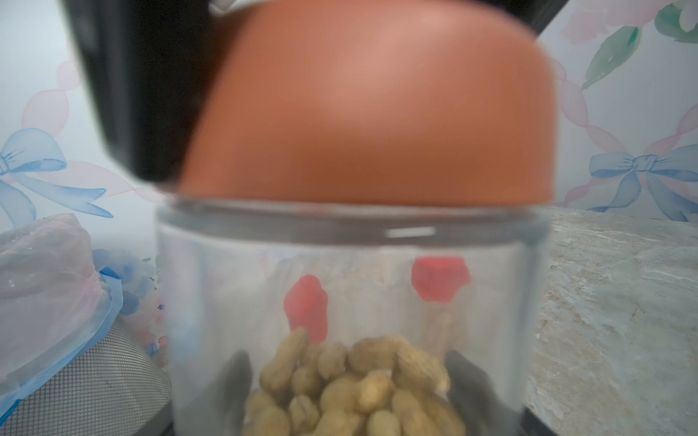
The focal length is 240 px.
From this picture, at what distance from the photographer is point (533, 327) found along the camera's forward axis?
32.5 centimetres

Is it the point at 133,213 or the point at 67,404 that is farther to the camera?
the point at 133,213

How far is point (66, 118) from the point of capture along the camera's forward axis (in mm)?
384

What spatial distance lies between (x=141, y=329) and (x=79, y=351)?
0.980 ft

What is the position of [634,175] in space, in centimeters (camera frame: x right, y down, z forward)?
(54.0, -8.1, 45.3)

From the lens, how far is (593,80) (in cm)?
43.7

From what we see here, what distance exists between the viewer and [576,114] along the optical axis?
1.550 ft

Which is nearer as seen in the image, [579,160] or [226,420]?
[226,420]

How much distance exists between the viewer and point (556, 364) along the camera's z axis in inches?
11.09

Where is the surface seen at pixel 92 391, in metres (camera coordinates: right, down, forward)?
(-0.271, 0.171, 0.262)

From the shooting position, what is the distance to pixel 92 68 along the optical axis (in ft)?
0.148

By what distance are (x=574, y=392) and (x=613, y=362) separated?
6.1 centimetres

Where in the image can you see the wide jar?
[352,282]

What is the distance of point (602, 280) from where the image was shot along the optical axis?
35.2 cm

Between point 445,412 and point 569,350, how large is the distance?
0.326 m

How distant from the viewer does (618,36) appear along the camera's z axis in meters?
0.397

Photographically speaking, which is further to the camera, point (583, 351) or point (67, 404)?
point (583, 351)

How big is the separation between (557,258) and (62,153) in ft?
2.676
